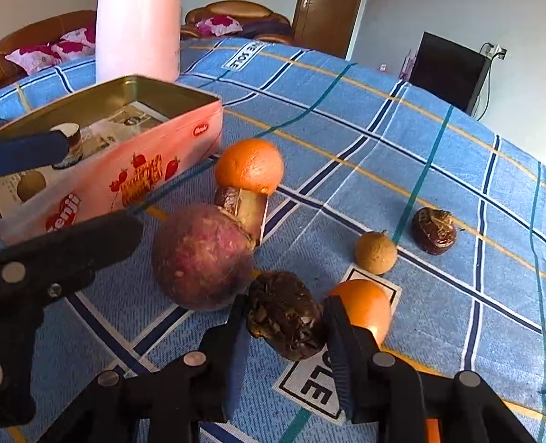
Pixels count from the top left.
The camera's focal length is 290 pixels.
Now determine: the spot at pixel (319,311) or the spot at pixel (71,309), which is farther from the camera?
The spot at pixel (71,309)
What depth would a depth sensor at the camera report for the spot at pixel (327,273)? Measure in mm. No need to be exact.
170 mm
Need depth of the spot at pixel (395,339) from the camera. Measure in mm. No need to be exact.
142 mm
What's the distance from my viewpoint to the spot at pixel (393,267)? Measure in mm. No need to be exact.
182 mm
